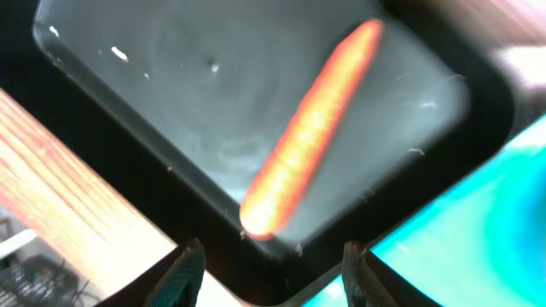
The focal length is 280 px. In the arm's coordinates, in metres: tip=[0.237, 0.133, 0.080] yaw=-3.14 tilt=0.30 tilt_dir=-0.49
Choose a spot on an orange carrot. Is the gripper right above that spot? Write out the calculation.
Orange carrot: pixel (275, 192)
Going straight down, the gripper lands at: (307, 170)
Gap right in the image ≈ -0.018 m
Gap up in the image ≈ -0.014 m
Image right, in the arm's axes = (cos(yaw), sin(yaw)) = (cos(-3.14), sin(-3.14)) = (-1.000, -0.002)
Image up, in the arm's axes = (-sin(yaw), cos(yaw)) = (0.002, -1.000)
Move = gap right * image right + gap up * image up = -0.018 * (-1.000, -0.002) + (-0.014) * (0.002, -1.000) = (0.018, 0.014) m
Goal = tip + move = (0.237, 0.133) + (0.018, 0.014) = (0.255, 0.147) m
Length of the move = sqrt(0.018^2 + 0.014^2) = 0.023 m
Lined up (within 0.02 m)? 0.023 >= 0.02, so no
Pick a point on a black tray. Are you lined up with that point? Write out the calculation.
Black tray: pixel (260, 269)
Going straight down, the gripper lands at: (307, 170)
Gap right in the image ≈ -0.030 m
Gap up in the image ≈ -0.080 m
Image right, in the arm's axes = (cos(yaw), sin(yaw)) = (cos(-3.14), sin(-3.14)) = (-1.000, -0.002)
Image up, in the arm's axes = (-sin(yaw), cos(yaw)) = (0.002, -1.000)
Move = gap right * image right + gap up * image up = -0.030 * (-1.000, -0.002) + (-0.080) * (0.002, -1.000) = (0.030, 0.080) m
Goal = tip + move = (0.237, 0.133) + (0.030, 0.080) = (0.267, 0.213) m
Length of the move = sqrt(0.030^2 + 0.080^2) = 0.085 m
Lined up (within 0.02 m)? 0.085 >= 0.02, so no
